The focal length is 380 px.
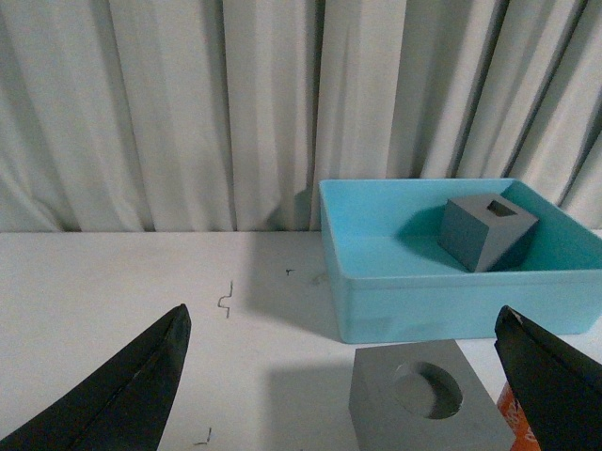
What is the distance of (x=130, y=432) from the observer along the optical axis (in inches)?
2.87

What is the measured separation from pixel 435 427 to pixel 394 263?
1.032 feet

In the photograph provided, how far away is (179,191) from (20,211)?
26.4 centimetres

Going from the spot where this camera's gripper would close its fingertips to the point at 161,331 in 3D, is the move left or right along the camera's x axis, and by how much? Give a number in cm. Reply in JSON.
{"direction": "left", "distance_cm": 4.1}

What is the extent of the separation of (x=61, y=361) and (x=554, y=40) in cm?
70.2

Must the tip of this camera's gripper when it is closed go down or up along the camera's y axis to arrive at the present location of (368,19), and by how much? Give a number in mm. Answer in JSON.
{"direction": "up", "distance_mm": 274}

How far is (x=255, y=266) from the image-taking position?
55.3cm

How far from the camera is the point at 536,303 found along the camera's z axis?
15.82 inches

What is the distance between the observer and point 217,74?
1.598 ft

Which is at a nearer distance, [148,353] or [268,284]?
[148,353]

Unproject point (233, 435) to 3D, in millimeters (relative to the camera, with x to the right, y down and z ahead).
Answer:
(-61, 185, 337)

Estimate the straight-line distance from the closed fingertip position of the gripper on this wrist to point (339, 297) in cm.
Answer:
30.9

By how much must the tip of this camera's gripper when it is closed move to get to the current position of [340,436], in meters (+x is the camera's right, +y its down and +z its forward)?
(0.027, 0.164, 0.235)

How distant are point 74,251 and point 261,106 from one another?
0.369 metres

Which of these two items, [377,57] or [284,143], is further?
[284,143]

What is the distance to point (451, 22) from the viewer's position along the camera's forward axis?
1.553 feet

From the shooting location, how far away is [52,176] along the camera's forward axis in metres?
0.569

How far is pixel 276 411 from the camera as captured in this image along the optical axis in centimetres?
35.8

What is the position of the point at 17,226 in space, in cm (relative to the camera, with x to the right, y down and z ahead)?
(-47.0, -0.7, 61.7)

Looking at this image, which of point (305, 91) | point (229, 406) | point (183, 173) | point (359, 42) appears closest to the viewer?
point (229, 406)

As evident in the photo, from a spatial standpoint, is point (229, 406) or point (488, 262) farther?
point (488, 262)

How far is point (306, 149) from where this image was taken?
551mm

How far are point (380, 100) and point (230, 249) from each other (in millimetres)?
311

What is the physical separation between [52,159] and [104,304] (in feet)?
0.784

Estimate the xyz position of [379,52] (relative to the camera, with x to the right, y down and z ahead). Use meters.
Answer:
(0.099, -0.224, 0.467)

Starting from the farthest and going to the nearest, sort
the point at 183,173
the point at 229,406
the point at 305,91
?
1. the point at 183,173
2. the point at 305,91
3. the point at 229,406

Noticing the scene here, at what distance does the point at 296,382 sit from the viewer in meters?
0.385
